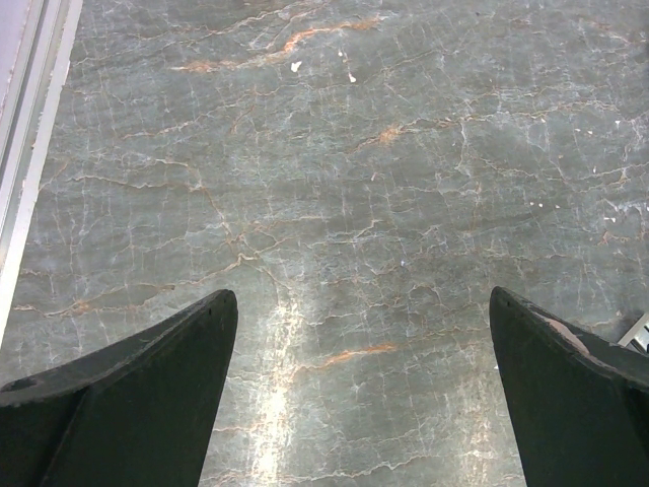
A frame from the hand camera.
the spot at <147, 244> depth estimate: 13.8 in
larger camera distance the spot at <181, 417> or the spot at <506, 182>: the spot at <506, 182>
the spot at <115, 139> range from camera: 14.3 in
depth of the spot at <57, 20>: 15.1 in
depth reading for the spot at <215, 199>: 13.9 in
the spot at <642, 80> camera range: 13.6 in
